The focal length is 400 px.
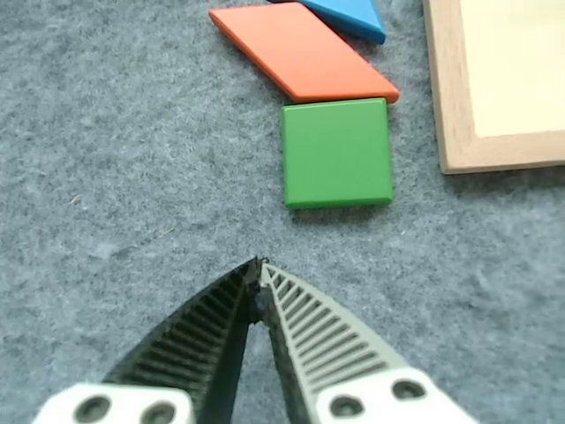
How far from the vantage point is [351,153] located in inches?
5.08

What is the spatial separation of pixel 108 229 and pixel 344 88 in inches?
3.93

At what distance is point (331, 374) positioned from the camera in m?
0.081

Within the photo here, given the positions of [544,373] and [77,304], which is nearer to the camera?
[544,373]

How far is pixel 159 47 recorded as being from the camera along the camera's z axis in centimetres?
15.6

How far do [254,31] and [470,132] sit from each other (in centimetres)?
8.0

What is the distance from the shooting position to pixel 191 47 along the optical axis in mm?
154

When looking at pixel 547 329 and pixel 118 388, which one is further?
pixel 547 329

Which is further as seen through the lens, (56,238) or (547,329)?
(56,238)

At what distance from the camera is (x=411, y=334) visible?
5.06 inches

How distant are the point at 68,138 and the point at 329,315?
0.126m

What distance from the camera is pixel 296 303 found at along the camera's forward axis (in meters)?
0.103

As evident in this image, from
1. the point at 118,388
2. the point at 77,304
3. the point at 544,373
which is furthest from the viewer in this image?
the point at 77,304

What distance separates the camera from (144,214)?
149 millimetres

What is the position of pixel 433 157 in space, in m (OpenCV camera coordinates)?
(0.051, -0.018, 0.135)

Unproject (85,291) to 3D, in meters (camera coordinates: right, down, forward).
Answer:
(-0.073, 0.030, 0.148)

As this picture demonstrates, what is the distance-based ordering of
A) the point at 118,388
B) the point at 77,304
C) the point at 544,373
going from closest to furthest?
the point at 118,388
the point at 544,373
the point at 77,304

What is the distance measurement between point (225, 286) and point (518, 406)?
3.77 inches

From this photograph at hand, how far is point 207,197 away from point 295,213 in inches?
1.30

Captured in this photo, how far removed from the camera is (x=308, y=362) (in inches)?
3.31

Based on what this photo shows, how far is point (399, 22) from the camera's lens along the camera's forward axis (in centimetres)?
14.2

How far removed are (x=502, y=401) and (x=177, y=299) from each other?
110mm

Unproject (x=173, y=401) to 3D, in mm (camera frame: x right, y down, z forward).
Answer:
(-20, 34, 72)
